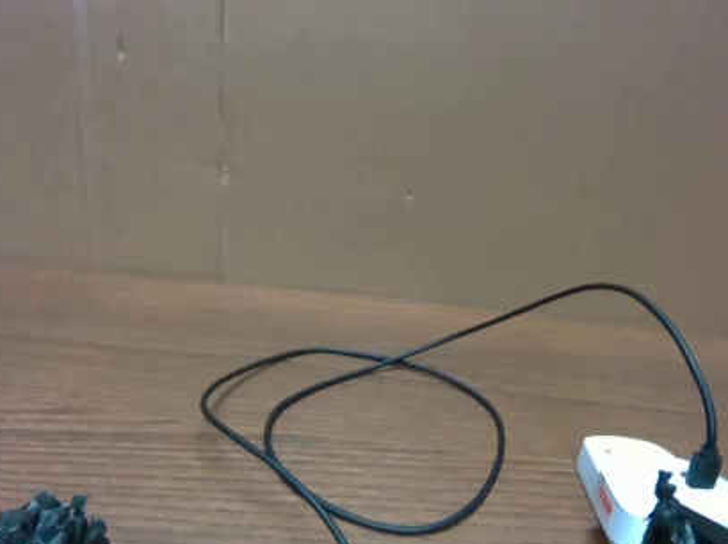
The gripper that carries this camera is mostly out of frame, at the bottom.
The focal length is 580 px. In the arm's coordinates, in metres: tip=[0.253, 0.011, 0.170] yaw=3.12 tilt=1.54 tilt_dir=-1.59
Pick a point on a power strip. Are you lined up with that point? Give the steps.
Power strip: pixel (625, 484)
Spot straight below the gripper: below the picture
Gap right in the picture ~ 0.150 m
Gap up in the picture ~ 0.168 m
Picture right, in the arm's axes = (cos(yaw), sin(yaw)) = (cos(3.12), sin(3.12)) = (-1.000, 0.022)
Picture up, in the arm's axes = (-sin(yaw), cos(yaw)) = (-0.022, -1.000)
Move = gap right * picture right + gap up * picture up = 0.150 * (-1.000, 0.022) + 0.168 * (-0.022, -1.000) = (-0.154, -0.165) m
New position = tip + move = (0.253, 0.011) + (-0.154, -0.165) = (0.099, -0.154) m
Distance to move = sqrt((-0.154)**2 + (-0.165)**2) = 0.226 m
Lined up (within 0.02 m)? 0.226 >= 0.02, so no
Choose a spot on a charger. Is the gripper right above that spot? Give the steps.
Charger: pixel (390, 363)
Spot straight below the gripper: below the picture
Gap right in the picture ~ 0.035 m
Gap up in the picture ~ 0.364 m
Picture right, in the arm's axes = (cos(yaw), sin(yaw)) = (cos(3.12), sin(3.12)) = (-1.000, 0.022)
Picture up, in the arm's axes = (-sin(yaw), cos(yaw)) = (-0.022, -1.000)
Move = gap right * picture right + gap up * picture up = 0.035 * (-1.000, 0.022) + 0.364 * (-0.022, -1.000) = (-0.043, -0.363) m
New position = tip + move = (0.253, 0.011) + (-0.043, -0.363) = (0.210, -0.352) m
Distance to move = sqrt((-0.043)**2 + (-0.363)**2) = 0.366 m
Lined up (within 0.02 m)? 0.366 >= 0.02, so no
